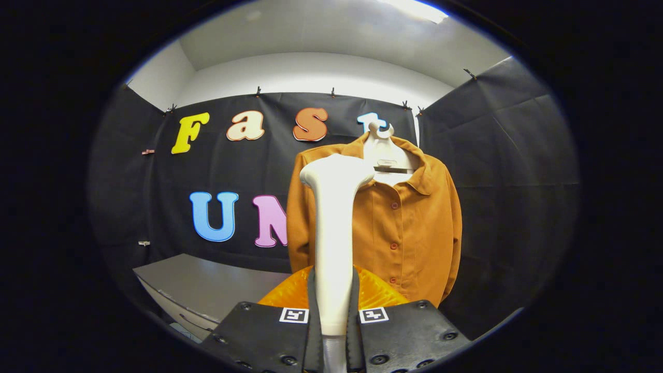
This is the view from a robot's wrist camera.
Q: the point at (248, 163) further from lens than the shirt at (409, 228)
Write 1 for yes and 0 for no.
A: 1
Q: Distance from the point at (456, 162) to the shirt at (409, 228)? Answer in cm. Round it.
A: 75 cm
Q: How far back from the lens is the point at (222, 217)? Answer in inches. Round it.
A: 31 in
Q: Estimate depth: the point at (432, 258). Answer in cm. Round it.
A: 35 cm
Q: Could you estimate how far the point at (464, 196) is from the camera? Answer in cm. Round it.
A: 71 cm
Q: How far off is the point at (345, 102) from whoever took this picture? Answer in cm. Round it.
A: 102 cm
